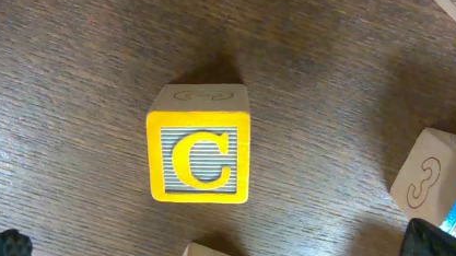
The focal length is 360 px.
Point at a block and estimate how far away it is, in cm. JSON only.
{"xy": [198, 119], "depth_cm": 9.8}
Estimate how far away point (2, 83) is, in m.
0.132
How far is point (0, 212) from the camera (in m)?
0.153
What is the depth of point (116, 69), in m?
0.127
